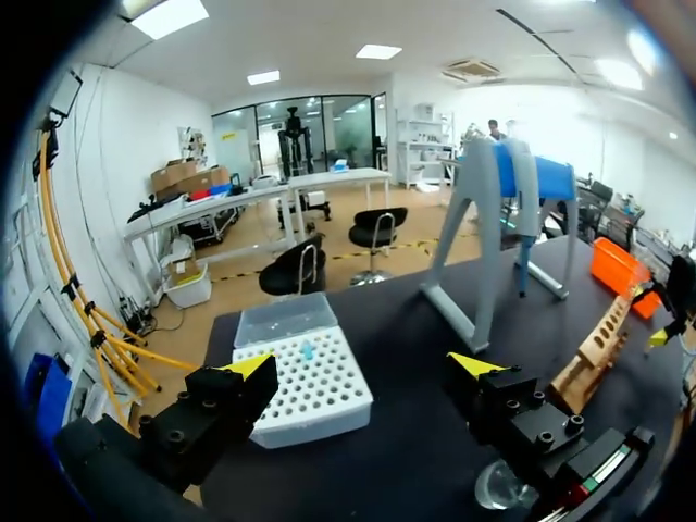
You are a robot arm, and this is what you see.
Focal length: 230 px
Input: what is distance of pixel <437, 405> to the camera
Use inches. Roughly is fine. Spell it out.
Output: Nine inches.
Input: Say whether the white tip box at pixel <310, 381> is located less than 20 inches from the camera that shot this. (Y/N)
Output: Y.
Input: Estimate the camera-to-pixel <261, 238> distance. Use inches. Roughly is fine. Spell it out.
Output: One hundred four inches.
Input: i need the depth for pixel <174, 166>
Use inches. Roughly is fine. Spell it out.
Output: Seventy-six inches.
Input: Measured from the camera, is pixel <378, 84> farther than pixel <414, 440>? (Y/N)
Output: Y.
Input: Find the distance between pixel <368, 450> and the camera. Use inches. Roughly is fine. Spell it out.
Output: Seven inches.
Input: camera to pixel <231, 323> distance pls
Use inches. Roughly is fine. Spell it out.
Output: Fourteen inches.
